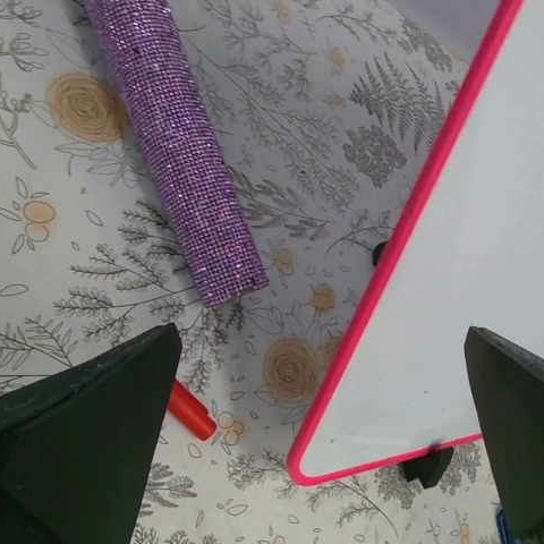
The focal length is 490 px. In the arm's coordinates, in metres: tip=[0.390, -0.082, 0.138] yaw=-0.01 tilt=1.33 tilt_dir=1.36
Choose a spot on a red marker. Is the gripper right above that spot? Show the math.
Red marker: pixel (185, 407)
Spot straight below the gripper: (160, 389)
Offset right in the picture ≈ 0.010 m
Offset up in the picture ≈ -0.009 m
Picture right, in the arm's axes = (cos(yaw), sin(yaw)) = (cos(-0.01), sin(-0.01)) = (1.000, -0.010)
Picture up, in the arm's axes = (-sin(yaw), cos(yaw)) = (0.010, 1.000)
Move = offset right * picture right + offset up * picture up = 0.010 * (1.000, -0.010) + (-0.009) * (0.010, 1.000) = (0.010, -0.009) m
Goal = tip + move = (0.390, -0.082) + (0.010, -0.009) = (0.400, -0.091) m
Distance to move = sqrt(0.010^2 + (-0.009)^2) = 0.013 m
Lined up (within 0.02 m)? 0.013 < 0.02, so yes
